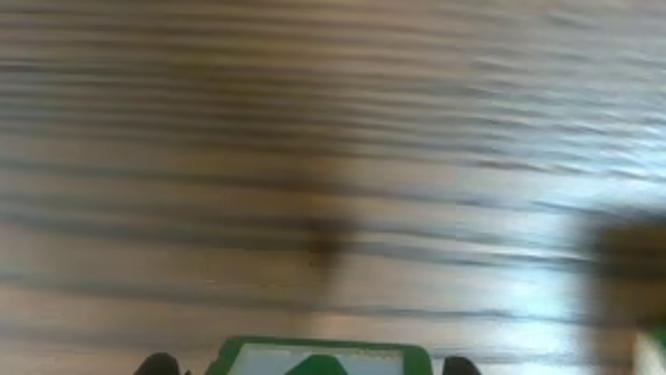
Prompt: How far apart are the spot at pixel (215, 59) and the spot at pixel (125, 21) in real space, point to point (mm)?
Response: 13 mm

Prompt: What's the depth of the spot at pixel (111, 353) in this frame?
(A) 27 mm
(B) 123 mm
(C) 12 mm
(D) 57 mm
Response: B

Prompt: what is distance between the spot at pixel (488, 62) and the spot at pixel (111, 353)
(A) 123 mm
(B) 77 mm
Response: B

